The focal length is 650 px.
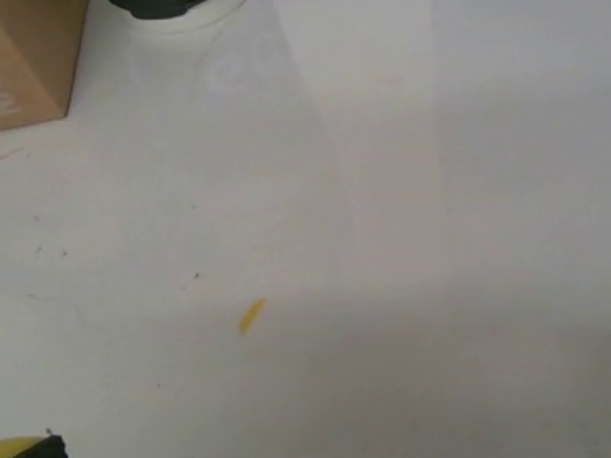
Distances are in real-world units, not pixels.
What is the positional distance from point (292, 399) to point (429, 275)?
0.051 meters

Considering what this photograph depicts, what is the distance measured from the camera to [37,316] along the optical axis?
0.653 feet

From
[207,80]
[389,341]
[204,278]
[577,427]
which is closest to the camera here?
[577,427]

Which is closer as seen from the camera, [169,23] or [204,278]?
[204,278]

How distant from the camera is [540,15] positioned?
233 millimetres

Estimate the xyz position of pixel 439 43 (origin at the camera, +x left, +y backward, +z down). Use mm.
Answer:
(-49, -235, -68)

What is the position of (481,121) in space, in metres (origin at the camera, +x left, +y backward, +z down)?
(-0.058, -0.209, -0.035)

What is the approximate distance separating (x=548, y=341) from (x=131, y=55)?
0.628 ft

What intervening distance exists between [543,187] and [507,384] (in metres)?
0.064

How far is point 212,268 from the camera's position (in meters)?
0.196

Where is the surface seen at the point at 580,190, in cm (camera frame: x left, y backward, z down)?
(-8.2, -18.6, -1.1)

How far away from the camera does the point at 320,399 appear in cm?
16.6

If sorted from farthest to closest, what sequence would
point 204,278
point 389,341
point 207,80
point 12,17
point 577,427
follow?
point 207,80, point 12,17, point 204,278, point 389,341, point 577,427

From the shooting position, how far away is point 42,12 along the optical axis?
243mm

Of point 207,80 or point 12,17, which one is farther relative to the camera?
point 207,80

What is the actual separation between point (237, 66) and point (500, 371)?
0.150 m

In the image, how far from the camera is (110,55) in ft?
0.873

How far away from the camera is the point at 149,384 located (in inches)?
7.03

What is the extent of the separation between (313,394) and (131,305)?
62 mm

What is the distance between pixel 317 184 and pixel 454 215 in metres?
0.045

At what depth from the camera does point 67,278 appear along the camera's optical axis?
0.673 ft

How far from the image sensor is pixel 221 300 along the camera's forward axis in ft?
0.621

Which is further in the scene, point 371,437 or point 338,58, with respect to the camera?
point 338,58
